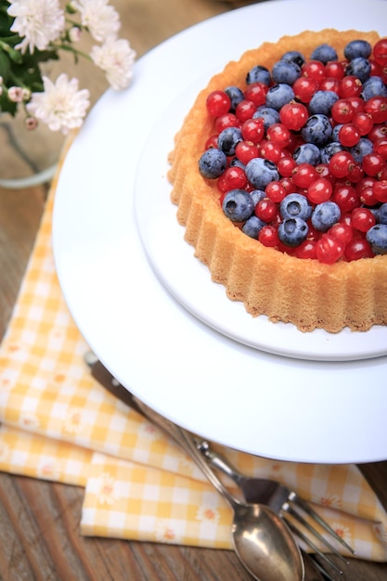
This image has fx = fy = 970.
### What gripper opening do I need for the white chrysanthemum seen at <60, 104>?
38 millimetres

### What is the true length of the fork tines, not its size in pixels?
50 millimetres

